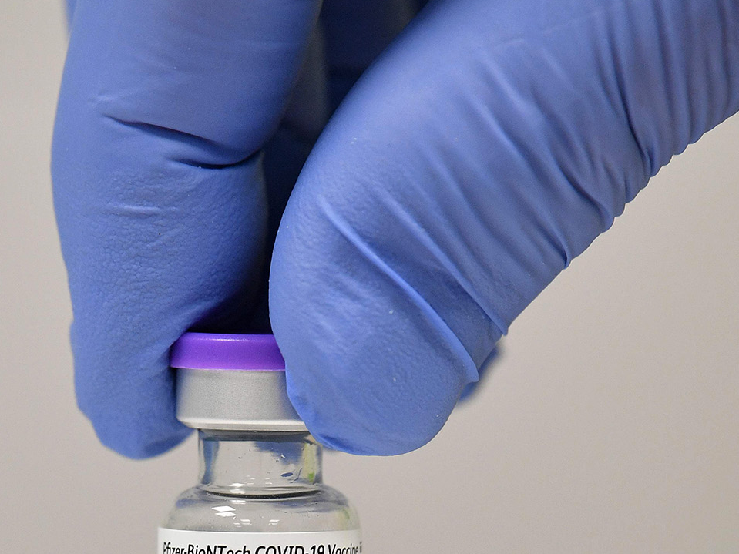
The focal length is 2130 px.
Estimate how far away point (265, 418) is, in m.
0.176
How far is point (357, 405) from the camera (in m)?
0.173
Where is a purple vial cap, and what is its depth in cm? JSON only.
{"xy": [226, 353], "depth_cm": 17.5}
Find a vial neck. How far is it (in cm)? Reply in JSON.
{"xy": [260, 464], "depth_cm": 18.4}
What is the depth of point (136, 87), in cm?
17.6
